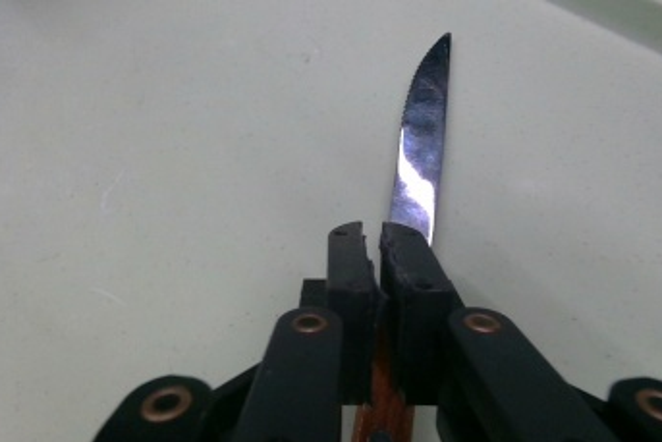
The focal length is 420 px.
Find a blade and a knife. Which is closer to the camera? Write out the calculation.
Blade: at (413, 211), depth ≈ 13.7 cm
Knife: at (385, 417), depth ≈ 7.9 cm
Compare the depths: 7.9 < 13.7
Answer: knife
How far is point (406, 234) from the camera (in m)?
0.096
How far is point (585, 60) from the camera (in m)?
0.151
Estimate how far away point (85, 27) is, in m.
0.203
